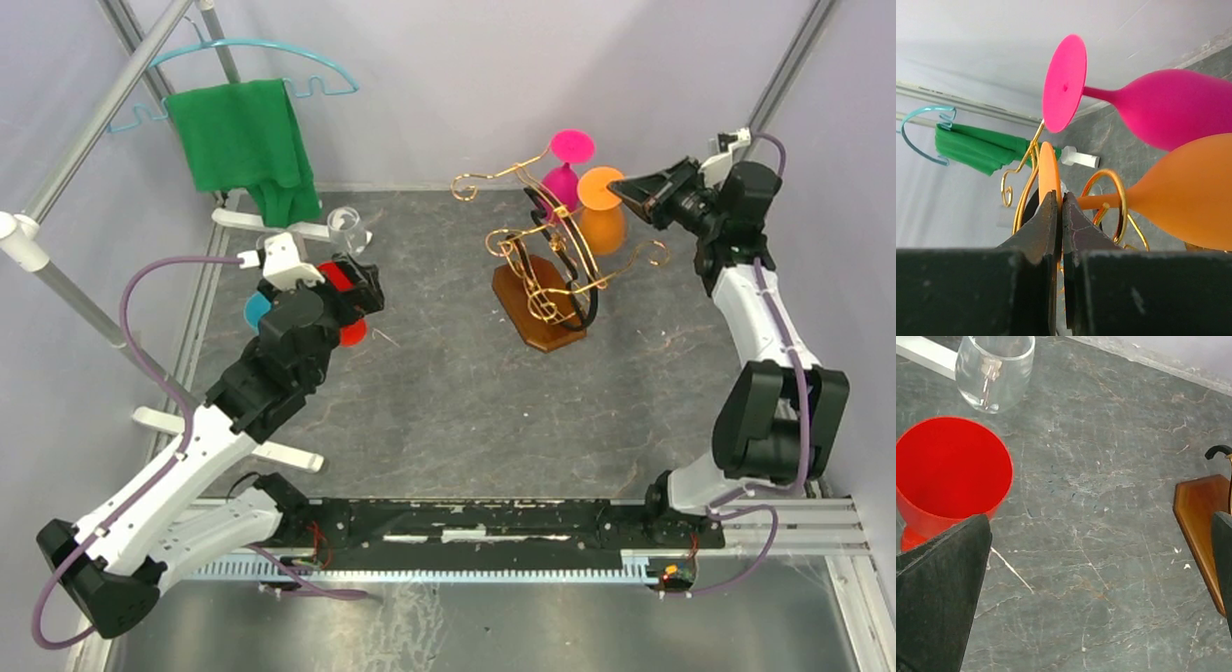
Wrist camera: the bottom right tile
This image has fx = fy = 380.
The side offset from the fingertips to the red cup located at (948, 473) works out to 13 cm left.
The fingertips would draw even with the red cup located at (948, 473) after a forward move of 13 cm.
